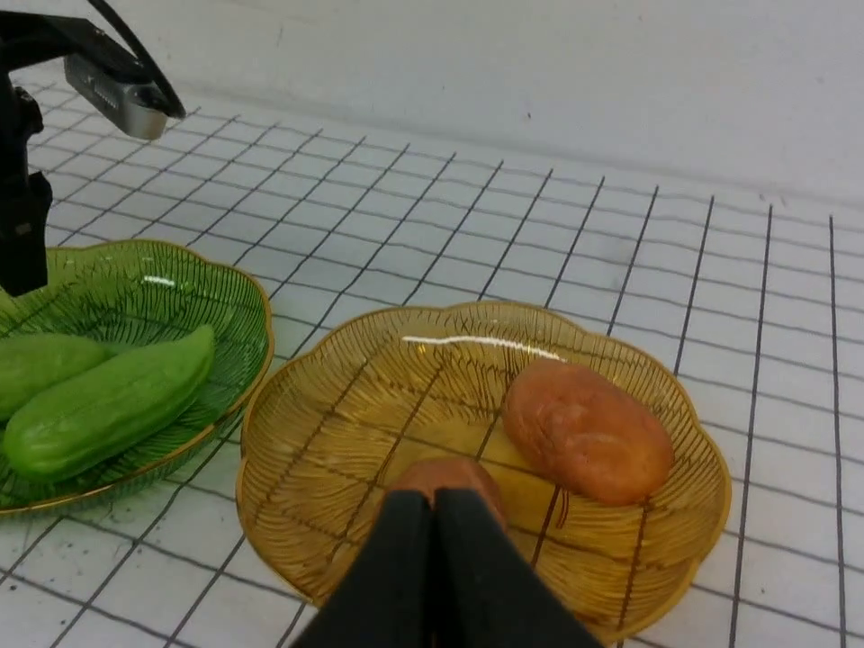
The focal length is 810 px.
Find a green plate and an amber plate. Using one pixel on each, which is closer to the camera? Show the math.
Green plate: pixel (134, 291), depth ≈ 59.0 cm
Amber plate: pixel (378, 403), depth ≈ 52.0 cm
Compare the depths: 52.0 < 59.0
Closer: amber plate
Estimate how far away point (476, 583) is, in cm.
8.8
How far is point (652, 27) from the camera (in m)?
0.71
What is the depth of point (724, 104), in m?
0.72
